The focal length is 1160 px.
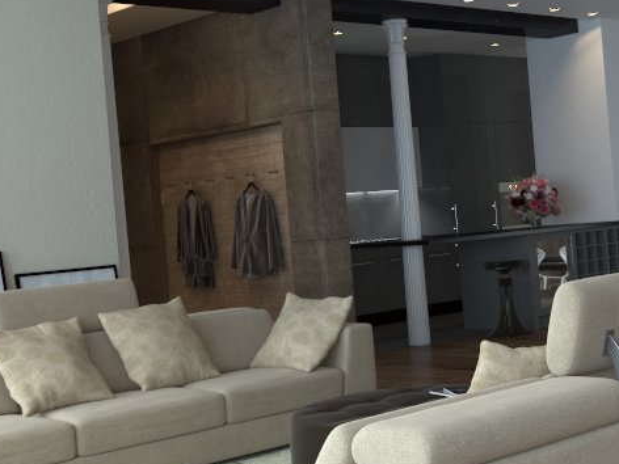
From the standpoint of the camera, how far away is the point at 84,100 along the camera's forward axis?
7.80 m

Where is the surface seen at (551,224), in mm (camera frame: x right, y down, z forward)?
(2561, -76, 12147)

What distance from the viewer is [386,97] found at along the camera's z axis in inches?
521

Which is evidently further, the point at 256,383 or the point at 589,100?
the point at 589,100

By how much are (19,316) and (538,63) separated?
770 cm

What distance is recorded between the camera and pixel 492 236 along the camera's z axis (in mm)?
10293

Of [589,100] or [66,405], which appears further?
[589,100]

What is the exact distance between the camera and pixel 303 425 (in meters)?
4.74

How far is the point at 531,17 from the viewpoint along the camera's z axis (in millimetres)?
11240

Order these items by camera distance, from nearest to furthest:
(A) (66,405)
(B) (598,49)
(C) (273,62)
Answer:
(A) (66,405) → (C) (273,62) → (B) (598,49)

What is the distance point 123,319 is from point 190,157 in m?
4.66

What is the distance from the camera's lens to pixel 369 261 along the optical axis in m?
12.4

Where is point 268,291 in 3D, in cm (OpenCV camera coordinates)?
(-34, 50, 979)

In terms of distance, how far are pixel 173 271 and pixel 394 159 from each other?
3.48 meters

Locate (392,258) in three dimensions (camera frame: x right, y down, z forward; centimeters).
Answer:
(91, 29, 1260)

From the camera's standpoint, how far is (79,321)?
6015 mm

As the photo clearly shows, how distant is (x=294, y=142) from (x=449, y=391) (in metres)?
4.53

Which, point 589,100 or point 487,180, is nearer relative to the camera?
point 589,100

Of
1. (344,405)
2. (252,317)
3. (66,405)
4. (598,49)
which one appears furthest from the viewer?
(598,49)

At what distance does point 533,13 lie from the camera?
11.0 meters

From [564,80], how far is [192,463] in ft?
24.8

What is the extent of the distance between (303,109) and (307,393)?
11.7 ft

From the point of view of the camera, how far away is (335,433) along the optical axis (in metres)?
2.69
